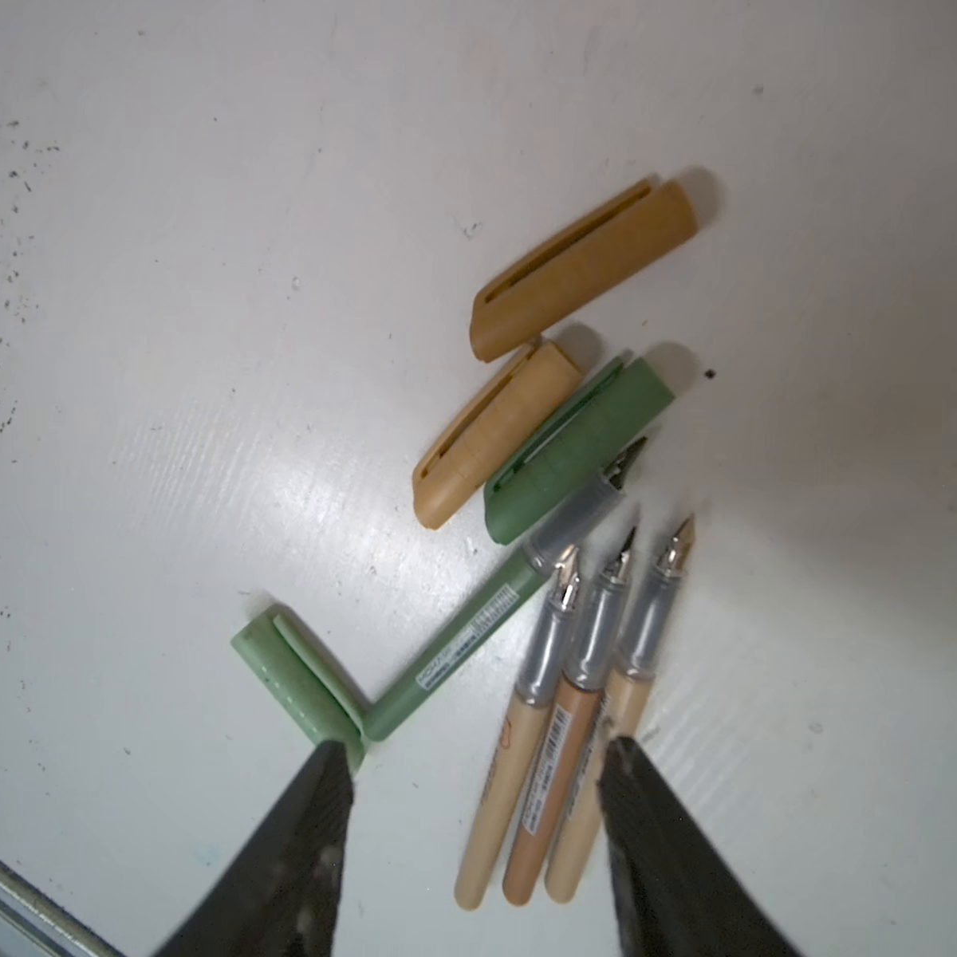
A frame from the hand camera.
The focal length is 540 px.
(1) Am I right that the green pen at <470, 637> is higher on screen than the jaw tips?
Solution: yes
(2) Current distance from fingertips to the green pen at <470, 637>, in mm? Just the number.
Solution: 60
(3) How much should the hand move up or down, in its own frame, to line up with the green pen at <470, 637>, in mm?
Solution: down 23
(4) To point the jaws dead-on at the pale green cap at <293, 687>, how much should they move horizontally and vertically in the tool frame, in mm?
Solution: left 57 and down 50
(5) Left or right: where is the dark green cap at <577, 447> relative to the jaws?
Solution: right
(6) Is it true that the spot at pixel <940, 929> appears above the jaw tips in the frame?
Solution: no
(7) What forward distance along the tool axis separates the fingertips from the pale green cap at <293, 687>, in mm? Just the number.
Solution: 62
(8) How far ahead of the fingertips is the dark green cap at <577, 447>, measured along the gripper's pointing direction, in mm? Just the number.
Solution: 60
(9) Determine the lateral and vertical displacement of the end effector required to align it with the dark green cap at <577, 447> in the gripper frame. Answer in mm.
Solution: right 27 and up 31
